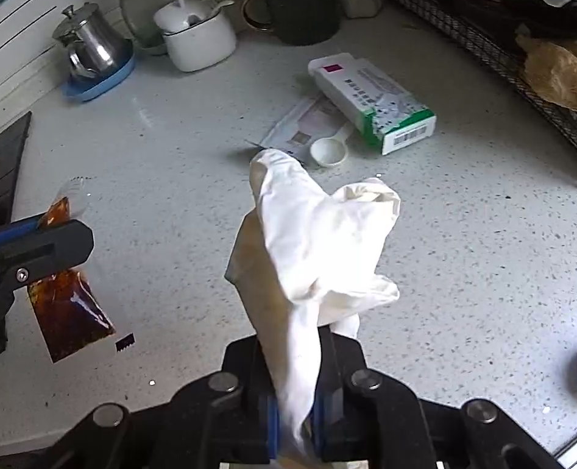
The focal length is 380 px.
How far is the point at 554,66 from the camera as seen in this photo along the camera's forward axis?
0.664 feet

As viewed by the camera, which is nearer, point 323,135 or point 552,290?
point 552,290

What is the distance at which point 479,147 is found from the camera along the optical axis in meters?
0.280

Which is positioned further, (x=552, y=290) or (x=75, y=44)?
(x=75, y=44)

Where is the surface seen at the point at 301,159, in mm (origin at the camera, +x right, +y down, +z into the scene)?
(11, -63, 312)

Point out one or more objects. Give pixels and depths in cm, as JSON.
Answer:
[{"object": "crumpled cream glove", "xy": [313, 248], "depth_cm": 9.5}]

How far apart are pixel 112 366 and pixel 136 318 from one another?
1.78 inches

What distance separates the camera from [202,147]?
347 mm

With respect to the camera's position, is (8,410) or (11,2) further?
(11,2)

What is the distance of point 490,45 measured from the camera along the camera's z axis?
0.287m

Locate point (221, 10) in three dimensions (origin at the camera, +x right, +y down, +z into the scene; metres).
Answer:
(-0.079, -0.258, 0.369)

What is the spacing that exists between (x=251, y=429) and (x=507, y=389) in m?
0.199

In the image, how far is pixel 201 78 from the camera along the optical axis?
0.405m

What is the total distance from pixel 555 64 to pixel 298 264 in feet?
0.857

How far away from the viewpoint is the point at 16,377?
267mm

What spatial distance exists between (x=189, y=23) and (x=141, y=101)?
114 mm

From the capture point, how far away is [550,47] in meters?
0.203

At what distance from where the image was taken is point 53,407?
0.248 m
